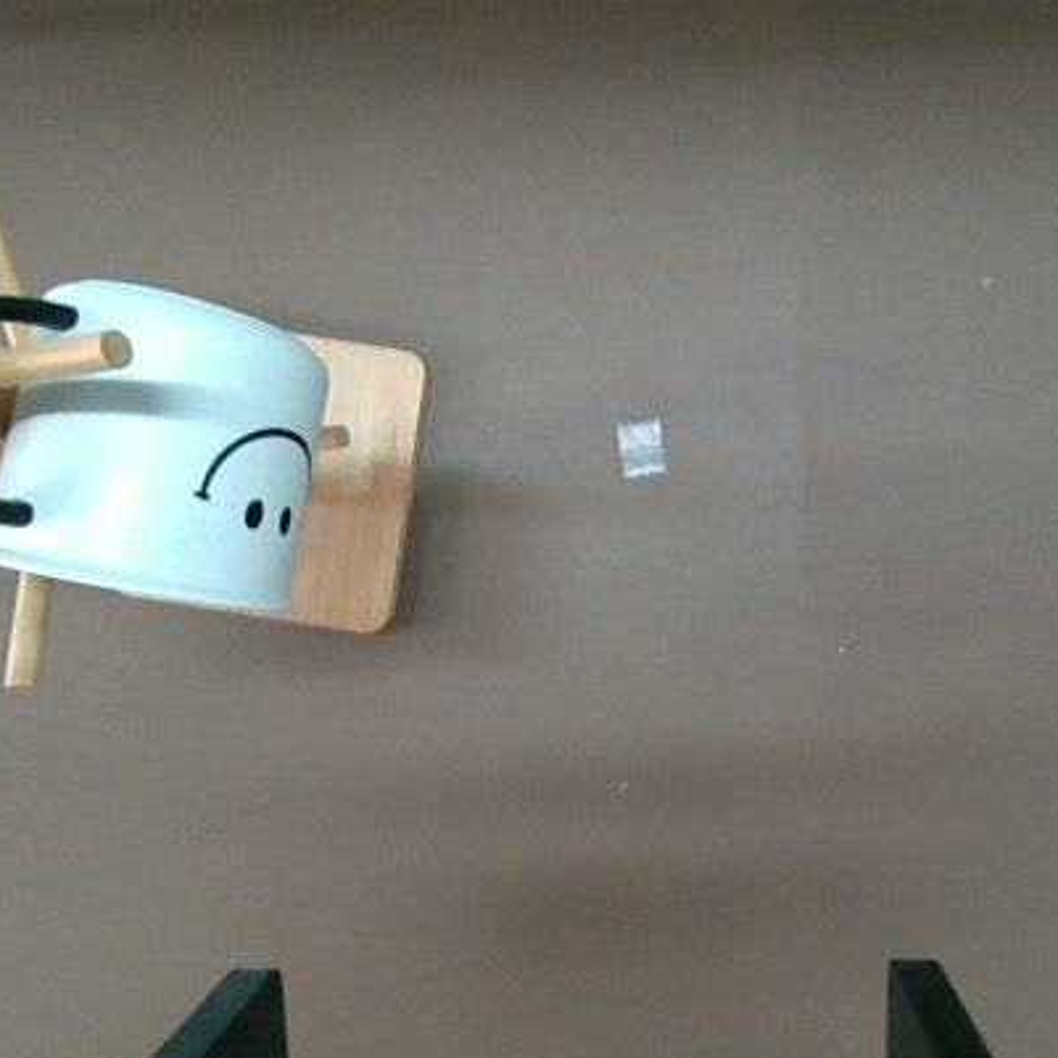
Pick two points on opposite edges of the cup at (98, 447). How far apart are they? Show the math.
Real span: about 8.2 cm
Endpoints: (74, 580), (128, 284)
Span in pixels = sqrt((128 - 74)^2 + (580 - 284)^2) = 301 px
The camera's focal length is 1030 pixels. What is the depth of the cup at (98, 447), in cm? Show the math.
Depth = focal length * real span / span in pixels = 1030 * 8.2 / 301 = 28.1 cm
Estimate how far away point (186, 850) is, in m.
0.587
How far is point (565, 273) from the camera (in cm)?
57.4
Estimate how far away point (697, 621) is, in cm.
58.2
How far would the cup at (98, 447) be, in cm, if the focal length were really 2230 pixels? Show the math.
Depth = focal length * real span / span in pixels = 2230 * 8.2 / 301 = 60.8 cm
